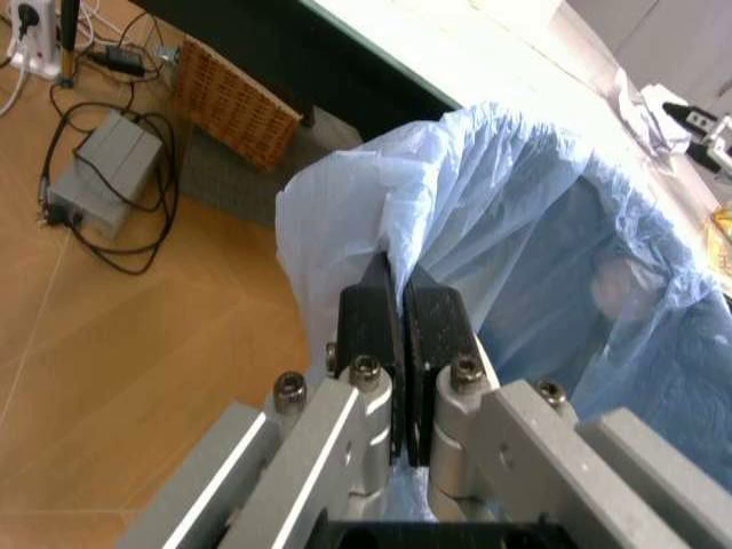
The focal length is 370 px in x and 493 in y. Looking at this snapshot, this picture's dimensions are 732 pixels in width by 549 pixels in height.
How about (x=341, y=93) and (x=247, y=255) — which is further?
(x=247, y=255)

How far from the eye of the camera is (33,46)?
88.3 cm

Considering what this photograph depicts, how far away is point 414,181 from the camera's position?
5.20 inches

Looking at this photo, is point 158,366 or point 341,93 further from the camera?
point 158,366

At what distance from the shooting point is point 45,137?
861mm

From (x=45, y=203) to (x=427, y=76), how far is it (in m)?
0.916

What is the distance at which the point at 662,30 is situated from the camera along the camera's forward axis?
133.6 centimetres

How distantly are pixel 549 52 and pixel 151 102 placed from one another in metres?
1.052

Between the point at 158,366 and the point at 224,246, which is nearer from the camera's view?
the point at 158,366

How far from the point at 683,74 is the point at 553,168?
1.532 m

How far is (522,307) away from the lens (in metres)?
0.232

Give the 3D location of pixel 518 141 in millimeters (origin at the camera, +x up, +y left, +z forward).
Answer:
(49, -77, 179)

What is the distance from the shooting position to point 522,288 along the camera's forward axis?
0.228m

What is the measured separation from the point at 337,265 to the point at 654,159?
0.606 metres

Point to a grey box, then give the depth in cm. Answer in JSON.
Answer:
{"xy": [109, 172], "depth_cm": 85.9}

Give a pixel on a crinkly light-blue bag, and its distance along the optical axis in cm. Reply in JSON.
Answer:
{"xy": [549, 229], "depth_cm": 21.2}

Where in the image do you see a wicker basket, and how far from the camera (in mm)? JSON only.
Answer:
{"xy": [236, 103], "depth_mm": 912}

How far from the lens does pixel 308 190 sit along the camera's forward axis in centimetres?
15.7

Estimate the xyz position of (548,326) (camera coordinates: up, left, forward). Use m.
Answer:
(-0.024, -0.118, 0.230)

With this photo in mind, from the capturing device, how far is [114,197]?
848 millimetres
